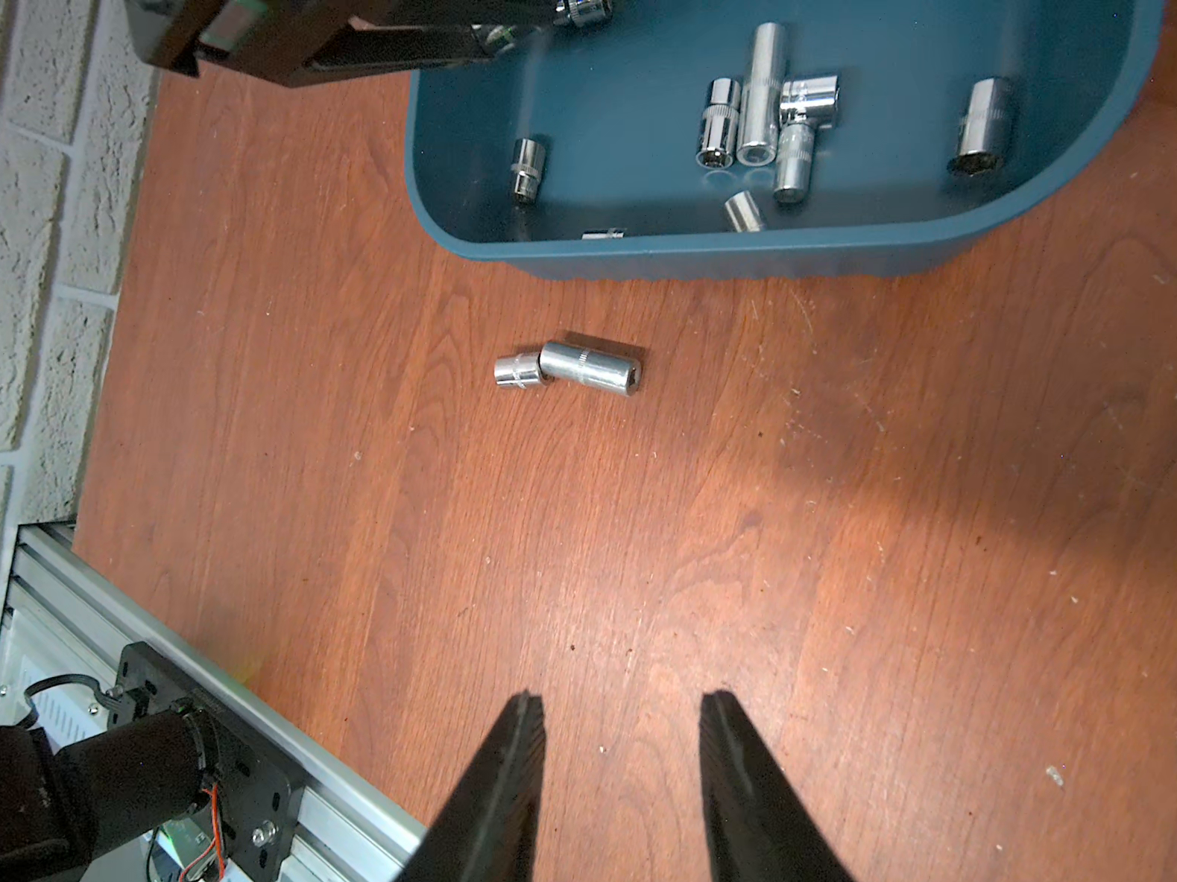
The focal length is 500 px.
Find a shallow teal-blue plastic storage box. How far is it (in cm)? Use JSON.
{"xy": [606, 94], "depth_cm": 24.8}
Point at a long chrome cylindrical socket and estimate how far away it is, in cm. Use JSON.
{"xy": [720, 113], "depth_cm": 21.3}
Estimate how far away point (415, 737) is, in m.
0.281
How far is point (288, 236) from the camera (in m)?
0.344
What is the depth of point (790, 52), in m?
0.216
